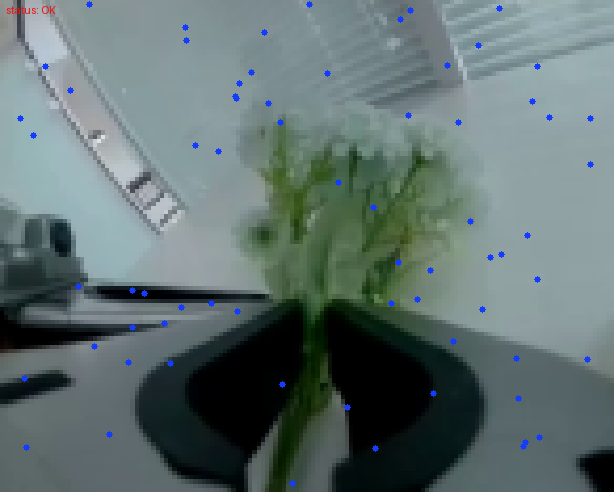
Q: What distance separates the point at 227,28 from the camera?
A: 380 mm
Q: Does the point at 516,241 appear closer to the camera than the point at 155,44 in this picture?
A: yep
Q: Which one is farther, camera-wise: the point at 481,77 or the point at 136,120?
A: the point at 136,120
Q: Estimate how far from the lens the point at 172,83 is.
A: 566 mm
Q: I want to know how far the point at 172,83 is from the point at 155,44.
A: 109 mm
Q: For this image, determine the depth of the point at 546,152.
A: 143 mm
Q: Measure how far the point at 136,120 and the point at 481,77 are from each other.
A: 1043 mm
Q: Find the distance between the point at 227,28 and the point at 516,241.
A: 547 mm
